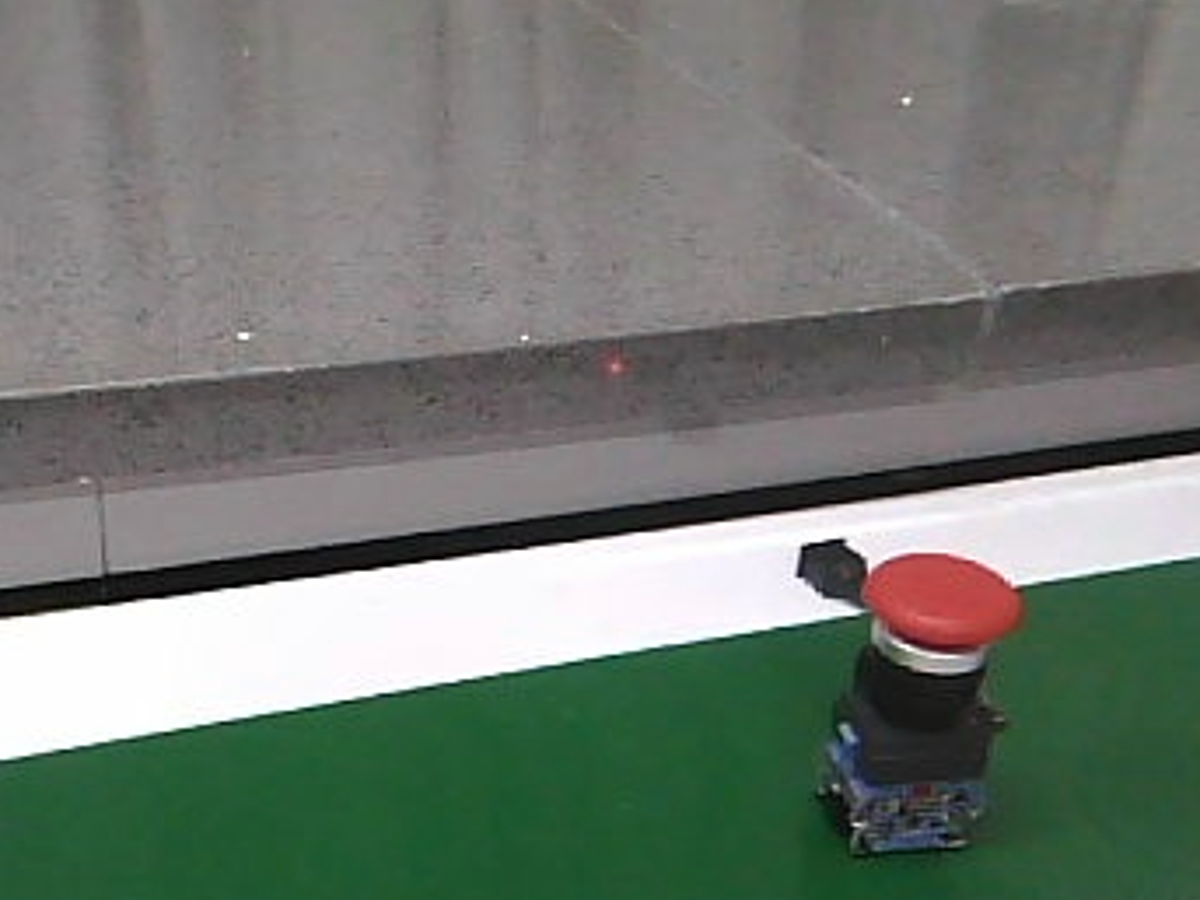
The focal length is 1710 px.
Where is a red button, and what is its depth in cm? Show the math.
Location: (935, 600)
Edge pixels: (865, 602), (1019, 602)
Size in pixels = 1019 − 865 = 154 px
Actual size ≈ 3.8 cm
Depth = focal length × actual size ÷ size in pixels = 1710 × 3.8 ÷ 154 = 42.2 cm
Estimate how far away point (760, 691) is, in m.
0.520
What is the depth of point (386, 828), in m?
0.470
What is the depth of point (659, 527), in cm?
74.4
